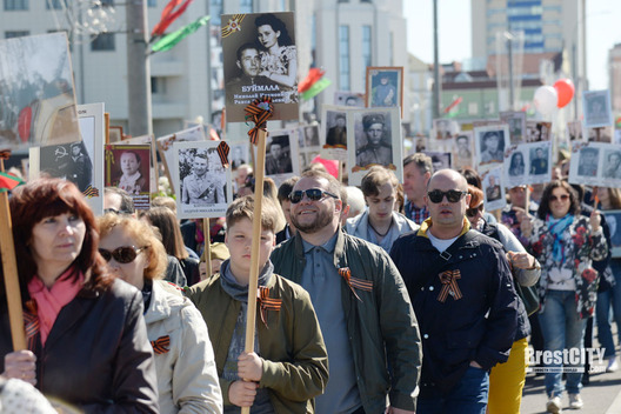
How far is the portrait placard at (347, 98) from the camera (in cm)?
1359.4
